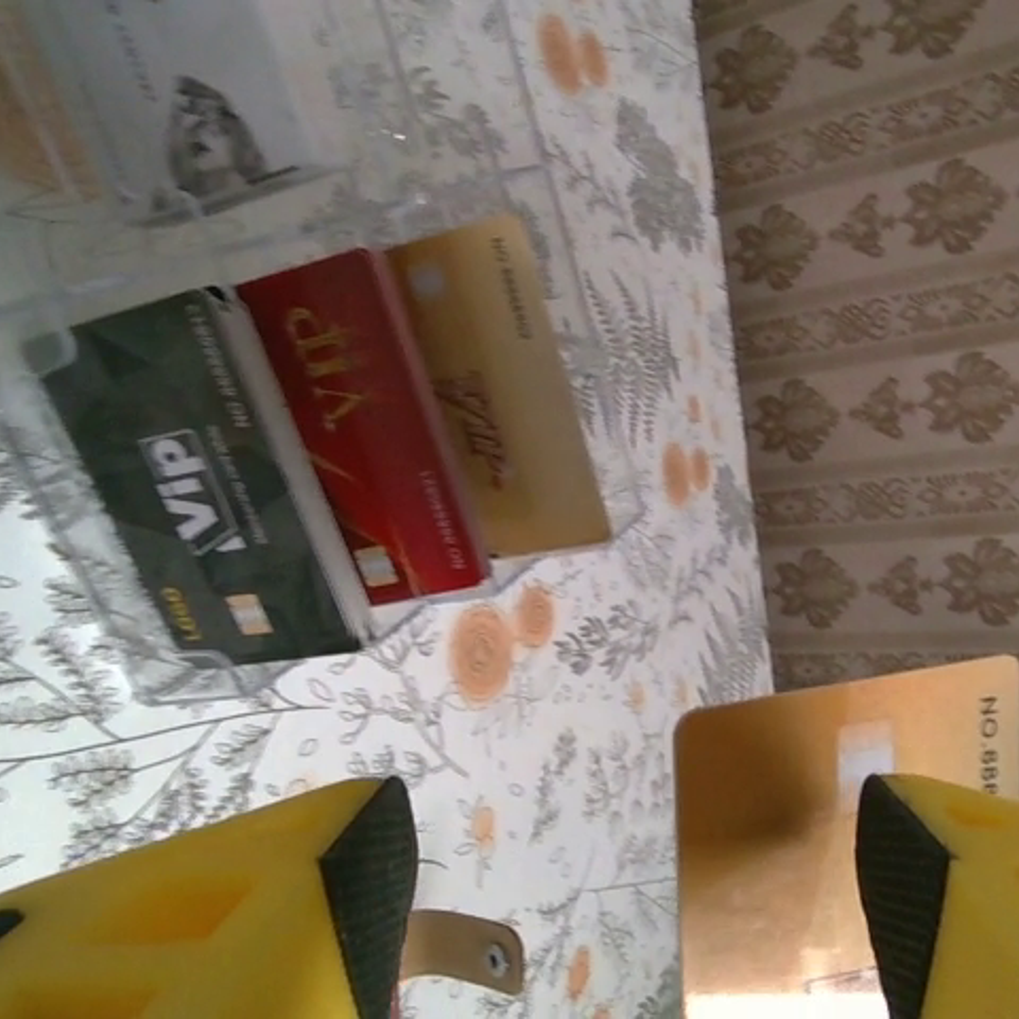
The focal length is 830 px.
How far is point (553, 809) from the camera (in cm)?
36.6
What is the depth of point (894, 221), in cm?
62.2
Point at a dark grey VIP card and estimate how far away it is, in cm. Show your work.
Location: (151, 402)
Edge pixels: (122, 313), (260, 660)
Apparent size = √((260 − 122)² + (660 − 313)²) = 373 px
Physical size ≈ 8.7 cm
Distance from the camera = focal length × physical size / apparent size = 830 × 8.7 / 373 = 19.4 cm
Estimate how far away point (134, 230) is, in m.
0.184
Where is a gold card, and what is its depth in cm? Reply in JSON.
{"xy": [773, 769], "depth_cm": 9.7}
